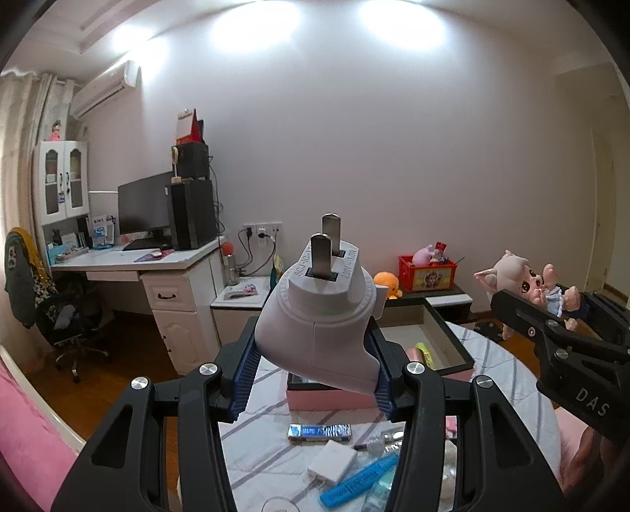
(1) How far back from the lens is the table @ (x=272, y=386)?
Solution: I'd estimate 34.0 cm.
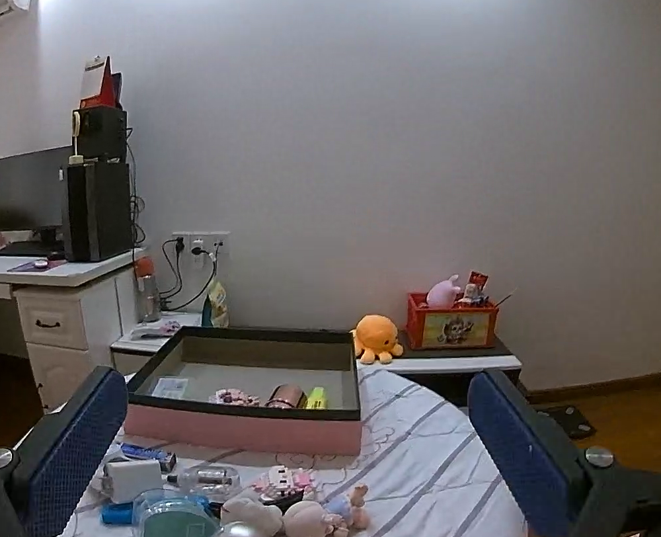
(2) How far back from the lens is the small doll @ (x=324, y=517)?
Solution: I'd estimate 28.4 cm.
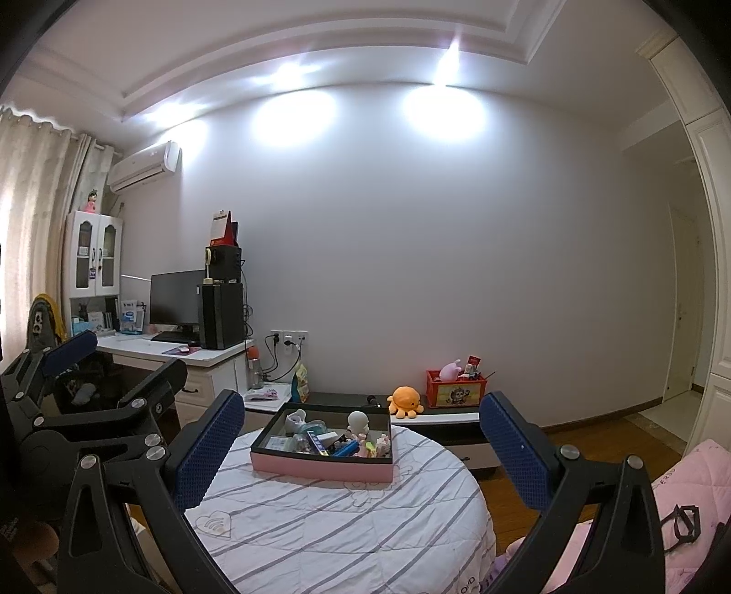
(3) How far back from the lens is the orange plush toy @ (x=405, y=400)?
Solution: I'd estimate 137.7 cm.
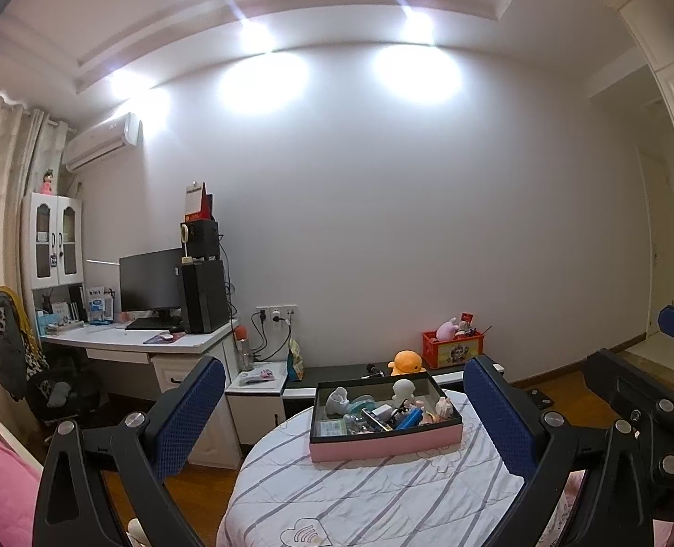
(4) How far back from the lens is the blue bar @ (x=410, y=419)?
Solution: I'd estimate 47.3 cm.
